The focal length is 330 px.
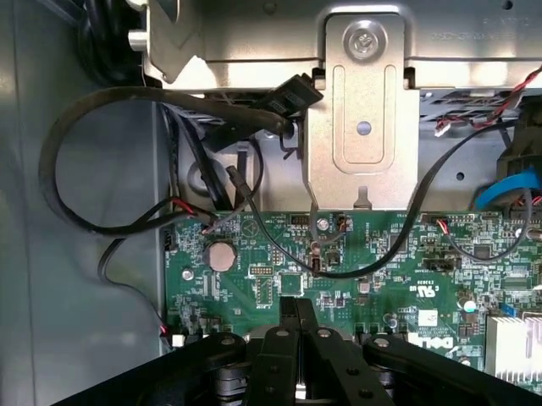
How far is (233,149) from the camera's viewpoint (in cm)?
24.5

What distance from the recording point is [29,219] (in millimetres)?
113

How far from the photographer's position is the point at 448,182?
23.9 cm

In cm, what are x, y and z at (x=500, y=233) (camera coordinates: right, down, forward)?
(15.8, 1.8, 22.7)

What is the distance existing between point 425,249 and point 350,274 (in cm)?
5.5

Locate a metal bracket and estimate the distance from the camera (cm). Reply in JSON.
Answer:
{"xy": [364, 127], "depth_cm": 14.4}

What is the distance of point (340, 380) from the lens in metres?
0.078

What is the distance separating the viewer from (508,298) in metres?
0.230

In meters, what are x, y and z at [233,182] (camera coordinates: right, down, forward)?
(-0.021, -0.014, 0.191)

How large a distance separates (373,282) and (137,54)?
0.647ft

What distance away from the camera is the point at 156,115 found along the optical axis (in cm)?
22.2

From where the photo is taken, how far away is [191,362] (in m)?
0.088

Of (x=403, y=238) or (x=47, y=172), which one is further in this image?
(x=403, y=238)

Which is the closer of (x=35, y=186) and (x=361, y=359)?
(x=361, y=359)

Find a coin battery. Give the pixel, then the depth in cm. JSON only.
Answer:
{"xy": [221, 256], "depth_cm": 22.8}

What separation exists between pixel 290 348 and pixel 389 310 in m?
0.160

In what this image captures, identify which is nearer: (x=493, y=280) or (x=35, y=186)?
(x=35, y=186)

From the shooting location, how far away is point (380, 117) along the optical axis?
0.144 metres

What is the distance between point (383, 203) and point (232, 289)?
132 mm
